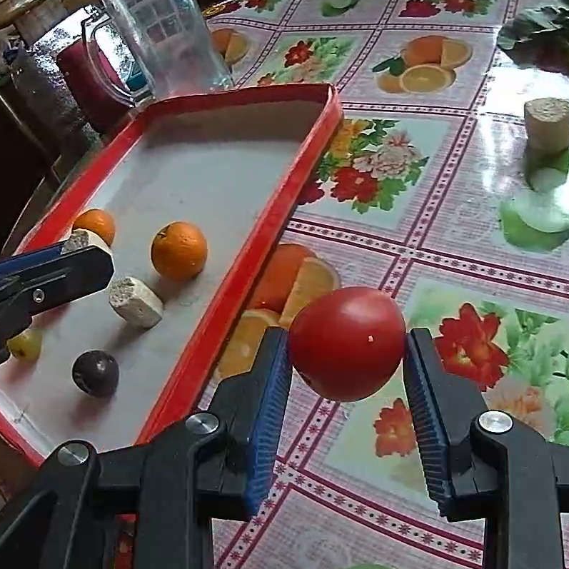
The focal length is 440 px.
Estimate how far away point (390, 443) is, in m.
0.160
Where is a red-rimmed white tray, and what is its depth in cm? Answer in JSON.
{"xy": [227, 162], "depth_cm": 32.3}
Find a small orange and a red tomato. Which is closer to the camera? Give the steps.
Small orange: at (180, 245), depth ≈ 23.4 cm
Red tomato: at (346, 339), depth ≈ 10.8 cm
Compare the depths: 10.8 < 23.4
Answer: red tomato
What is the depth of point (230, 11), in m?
0.483
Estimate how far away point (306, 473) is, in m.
0.158
